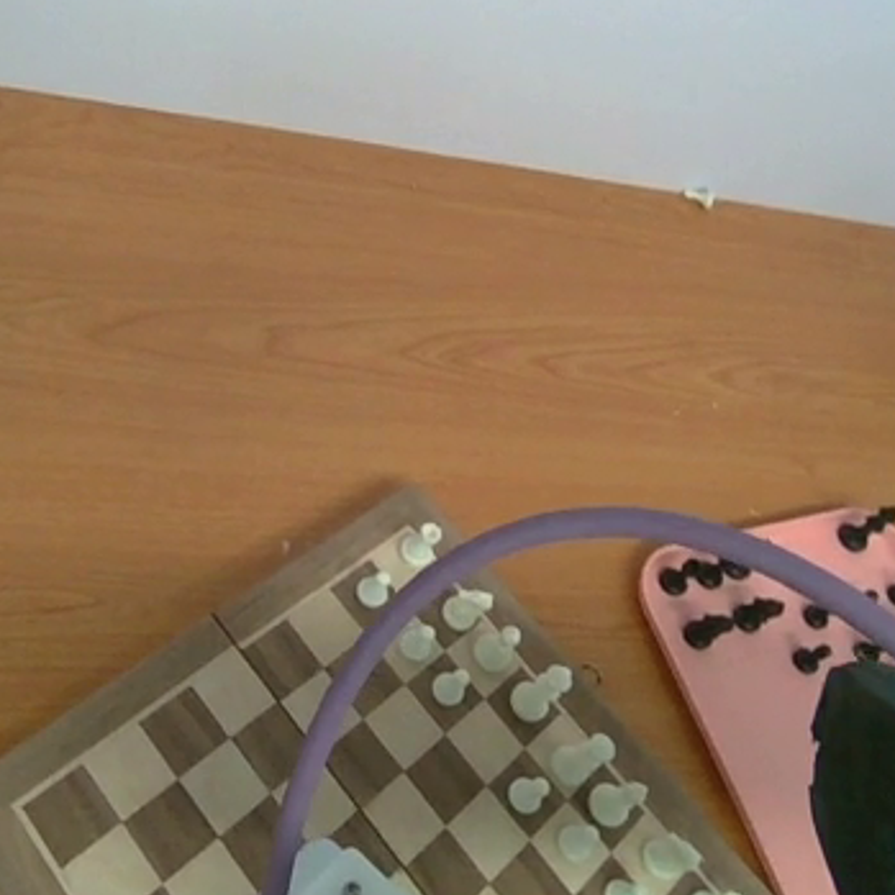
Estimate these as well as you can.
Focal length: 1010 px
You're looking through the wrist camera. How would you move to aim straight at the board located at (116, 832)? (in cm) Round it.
10 centimetres left, 29 centimetres down.
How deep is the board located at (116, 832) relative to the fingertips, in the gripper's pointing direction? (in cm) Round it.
About 23 centimetres.
